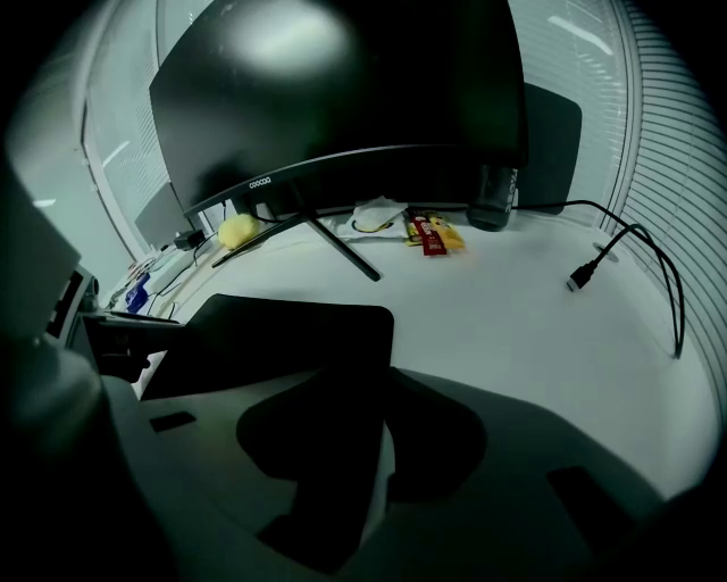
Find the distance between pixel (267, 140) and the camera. 15 cm
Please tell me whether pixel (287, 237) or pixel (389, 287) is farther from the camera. pixel (287, 237)
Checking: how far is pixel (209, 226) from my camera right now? 48 cm
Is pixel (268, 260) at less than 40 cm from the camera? yes
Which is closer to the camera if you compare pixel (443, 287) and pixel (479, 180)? pixel (443, 287)
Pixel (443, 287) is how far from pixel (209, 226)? 76 cm
